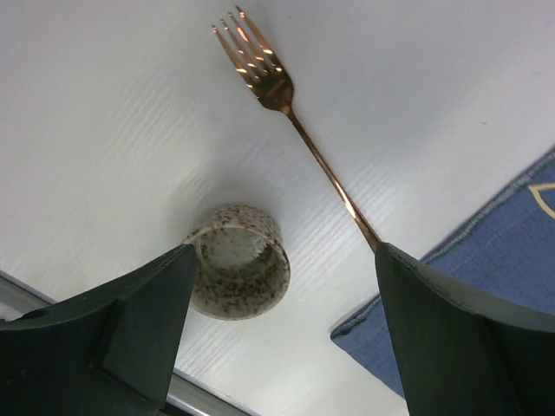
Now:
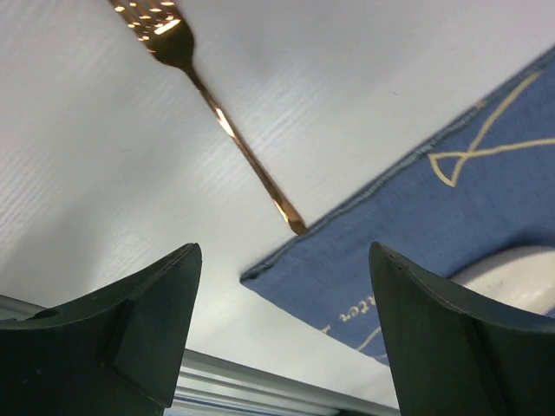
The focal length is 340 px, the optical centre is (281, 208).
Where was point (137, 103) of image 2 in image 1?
[244, 145]
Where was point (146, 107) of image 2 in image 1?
[252, 148]
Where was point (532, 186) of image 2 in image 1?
out of view
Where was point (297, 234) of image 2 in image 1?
hidden
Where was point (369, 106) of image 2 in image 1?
[456, 138]
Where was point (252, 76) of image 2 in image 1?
[342, 116]
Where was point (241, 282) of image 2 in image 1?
[332, 339]
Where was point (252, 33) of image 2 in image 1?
[342, 78]
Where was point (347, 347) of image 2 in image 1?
out of view
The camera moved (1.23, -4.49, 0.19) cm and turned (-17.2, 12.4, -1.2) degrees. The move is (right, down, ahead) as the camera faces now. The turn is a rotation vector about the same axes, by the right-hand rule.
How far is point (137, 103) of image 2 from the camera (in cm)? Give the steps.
Match in image 1: (244, 145)
Lens distortion: small
With the camera's turn undone = (244, 145) rotated by (17.2, -12.4, 1.2) degrees = (160, 21)
Shift in y = 21 - 103 = -82 px
Pixels from centre = 21 - 208 = -187 px
Depth = (focal length * move down - pixels from centre * move ahead) / shift = (340 * (-4.49) - (-187) * 0.19) / (-82) = (-1526.6 - (-35.53)) / (-82) = -1491.07 / (-82) = 18.2 cm
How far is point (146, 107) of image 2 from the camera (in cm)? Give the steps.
Match in image 1: (252, 148)
Lens distortion: small
With the camera's turn undone = (252, 148) rotated by (17.2, -12.4, 1.2) degrees = (170, 25)
Shift in y = 25 - 107 = -82 px
Pixels from centre = 25 - 208 = -183 px
Depth = (focal length * move down - pixels from centre * move ahead) / shift = (340 * (-4.49) - (-183) * 0.19) / (-82) = (-1526.6 - (-34.77)) / (-82) = -1491.83 / (-82) = 18.2 cm
